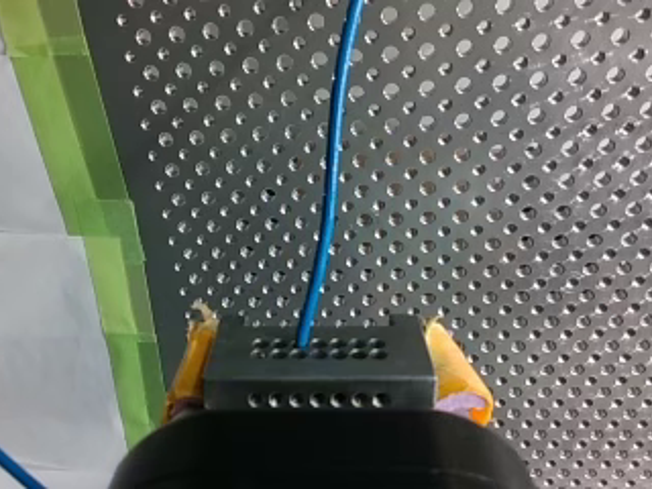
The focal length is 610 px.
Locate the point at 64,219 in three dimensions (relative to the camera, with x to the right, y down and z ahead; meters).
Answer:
(-0.178, -0.017, 0.413)

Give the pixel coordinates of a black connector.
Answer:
(322, 392)

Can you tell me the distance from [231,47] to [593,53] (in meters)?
0.198

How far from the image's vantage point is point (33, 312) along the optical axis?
45.7cm

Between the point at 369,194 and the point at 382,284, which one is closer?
the point at 369,194

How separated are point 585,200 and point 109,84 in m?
0.294

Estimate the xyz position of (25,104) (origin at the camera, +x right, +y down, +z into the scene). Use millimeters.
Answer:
(-186, -86, 379)

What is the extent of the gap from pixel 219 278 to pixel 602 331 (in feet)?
0.857

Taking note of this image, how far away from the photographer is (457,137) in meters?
0.364

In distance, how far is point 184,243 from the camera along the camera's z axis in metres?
0.413

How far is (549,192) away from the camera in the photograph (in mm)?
375

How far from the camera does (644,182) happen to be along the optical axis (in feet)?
1.204

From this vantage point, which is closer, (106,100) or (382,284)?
(106,100)

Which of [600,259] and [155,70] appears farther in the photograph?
[600,259]

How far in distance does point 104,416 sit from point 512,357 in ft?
1.065

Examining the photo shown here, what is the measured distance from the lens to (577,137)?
359 millimetres

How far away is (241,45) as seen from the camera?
1.152 feet

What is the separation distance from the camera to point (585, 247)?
1.276 ft
